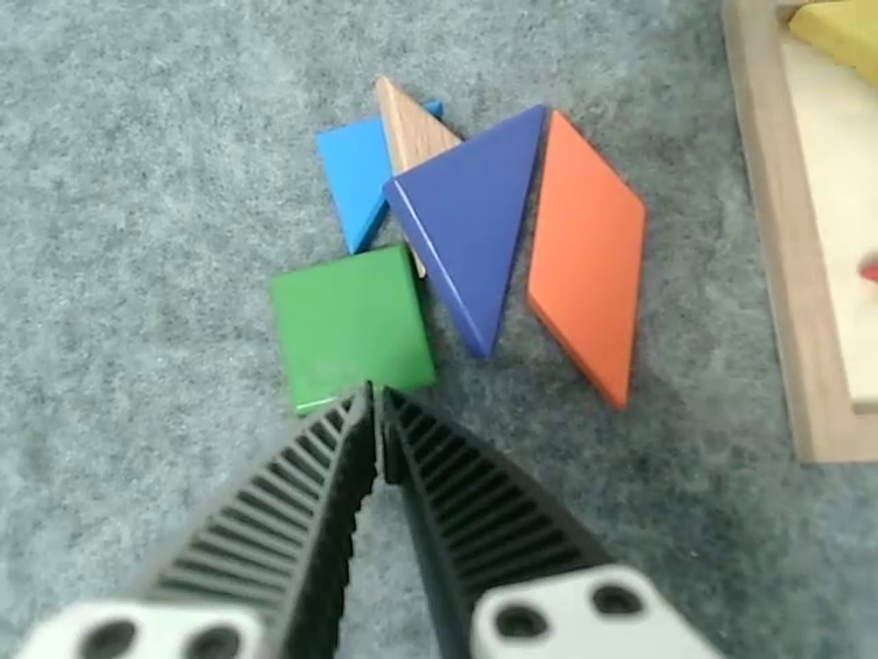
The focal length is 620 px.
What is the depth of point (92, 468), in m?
0.157
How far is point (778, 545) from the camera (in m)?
0.137
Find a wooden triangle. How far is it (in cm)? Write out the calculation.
Position in the image: (410, 126)
Opposite edges: (388, 79), (428, 160)
Size in pixels = √((428 − 388)² + (160 − 79)²) = 90 px
True size ≈ 2.1 cm
Depth = focal length × true size ÷ size in pixels = 620 × 2.1 ÷ 90 = 14.5 cm
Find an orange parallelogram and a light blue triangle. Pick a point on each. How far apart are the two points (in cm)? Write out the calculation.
Orange parallelogram: pixel (589, 253), depth ≈ 14.4 cm
Light blue triangle: pixel (353, 170), depth ≈ 15.7 cm
Gap in the image plane ≈ 6.1 cm
Depth gap = 15.7 − 14.4 = 1.3 cm
Total distance = √(gap in the image plane² + depth gap²) = √(6.1² + 1.3²) = 6.2 cm
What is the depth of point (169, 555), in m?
0.083
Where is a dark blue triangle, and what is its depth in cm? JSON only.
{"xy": [473, 227], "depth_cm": 14.3}
